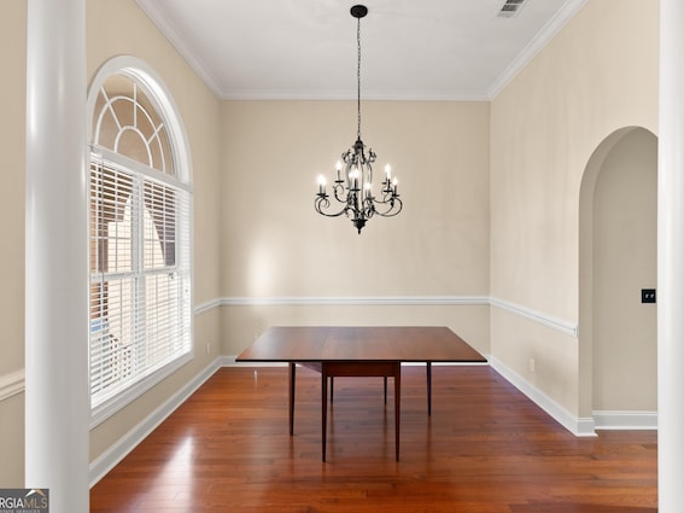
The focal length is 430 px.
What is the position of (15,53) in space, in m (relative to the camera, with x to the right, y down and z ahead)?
(-1.42, -0.88, 1.93)

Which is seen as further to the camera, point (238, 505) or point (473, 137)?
point (473, 137)

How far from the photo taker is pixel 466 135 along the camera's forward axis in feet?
15.8

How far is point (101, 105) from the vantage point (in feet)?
9.10

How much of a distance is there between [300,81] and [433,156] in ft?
5.40

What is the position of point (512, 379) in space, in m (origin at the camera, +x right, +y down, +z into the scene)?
(1.68, 1.21, 4.19)

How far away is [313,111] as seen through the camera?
483cm

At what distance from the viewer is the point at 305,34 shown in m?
3.53

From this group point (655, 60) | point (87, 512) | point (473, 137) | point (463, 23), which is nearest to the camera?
point (87, 512)

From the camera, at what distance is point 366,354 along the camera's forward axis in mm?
2686

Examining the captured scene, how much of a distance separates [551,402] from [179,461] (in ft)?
9.04

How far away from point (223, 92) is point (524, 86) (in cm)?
311

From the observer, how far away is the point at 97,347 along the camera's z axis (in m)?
2.58

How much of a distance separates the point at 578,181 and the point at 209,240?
344 centimetres

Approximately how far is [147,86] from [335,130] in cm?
204

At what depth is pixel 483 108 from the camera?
4794mm

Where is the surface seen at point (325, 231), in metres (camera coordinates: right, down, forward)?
(-0.19, -0.28, 4.85)

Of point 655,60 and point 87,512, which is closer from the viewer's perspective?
point 87,512

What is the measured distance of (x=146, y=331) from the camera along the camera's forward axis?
3.26 metres

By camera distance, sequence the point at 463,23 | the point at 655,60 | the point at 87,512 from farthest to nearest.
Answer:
the point at 463,23 → the point at 655,60 → the point at 87,512

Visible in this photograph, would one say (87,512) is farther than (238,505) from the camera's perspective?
No

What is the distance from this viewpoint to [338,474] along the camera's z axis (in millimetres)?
2518

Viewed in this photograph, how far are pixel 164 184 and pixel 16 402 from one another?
79.6 inches
